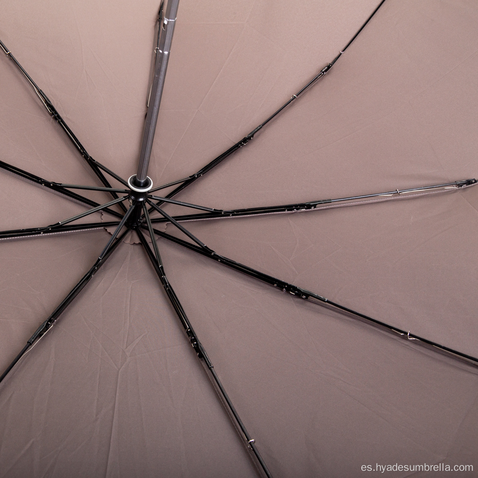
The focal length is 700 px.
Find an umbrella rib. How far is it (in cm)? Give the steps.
Pixel: (91, 187)
Edge pixels: (52, 183), (127, 191)
Size in the image = sqrt((127 - 52)^2 + (191 - 183)^2) = 75 px
Actual size: about 8.0 cm
Distance = focal length * actual size / size in the image = 700 * 8.0 / 75 = 74.7 cm
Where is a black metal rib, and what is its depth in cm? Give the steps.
Pixel: (309, 205)
Edge pixels: (151, 219), (474, 183)
Size in the image = sqrt((474 - 151)^2 + (219 - 183)^2) = 325 px
Actual size: about 37.1 cm
Distance = focal length * actual size / size in the image = 700 * 37.1 / 325 = 79.9 cm
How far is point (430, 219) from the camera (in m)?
0.810
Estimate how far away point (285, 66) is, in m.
0.872
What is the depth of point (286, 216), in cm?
80.8
